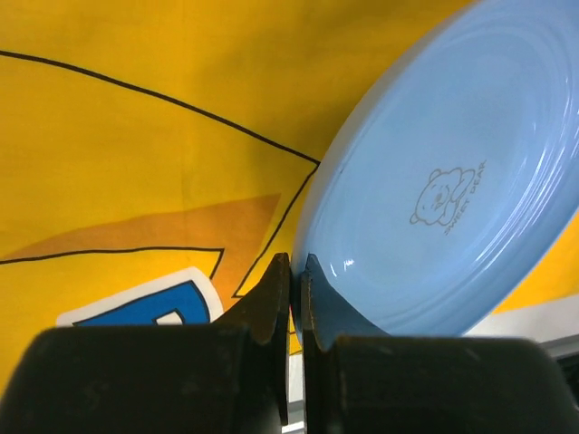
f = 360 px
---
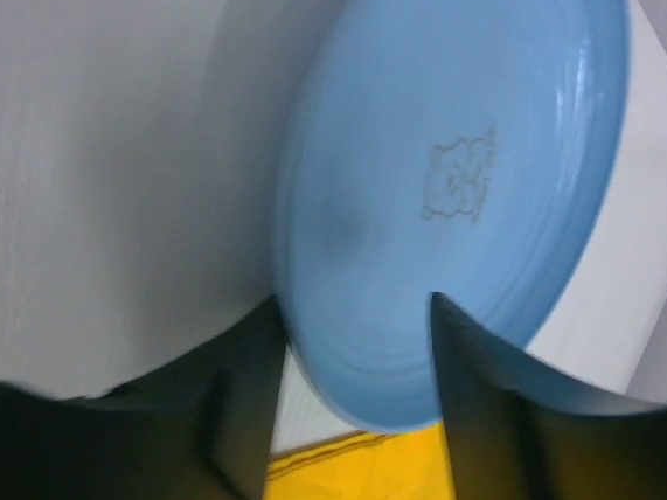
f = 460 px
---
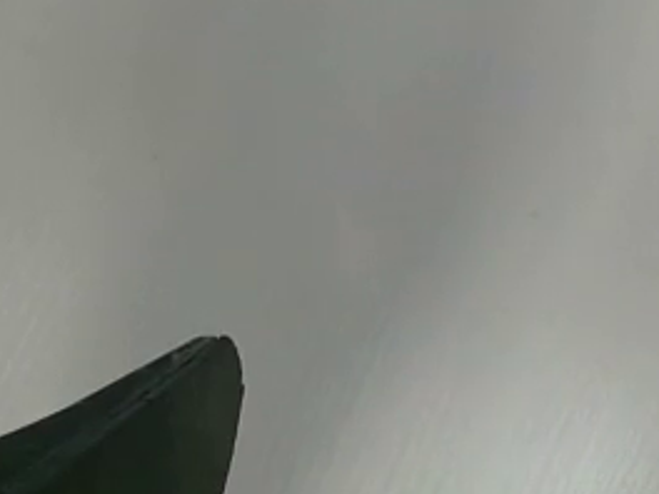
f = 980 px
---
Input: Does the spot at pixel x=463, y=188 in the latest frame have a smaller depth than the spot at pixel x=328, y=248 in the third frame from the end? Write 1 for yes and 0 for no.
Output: 0
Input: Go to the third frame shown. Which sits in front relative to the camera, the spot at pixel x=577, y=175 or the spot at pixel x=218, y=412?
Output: spot at pixel x=218, y=412
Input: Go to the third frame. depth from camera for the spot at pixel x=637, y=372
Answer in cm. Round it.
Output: 37
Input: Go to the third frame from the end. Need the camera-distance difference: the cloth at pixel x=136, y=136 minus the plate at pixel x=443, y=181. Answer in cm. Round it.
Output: -3
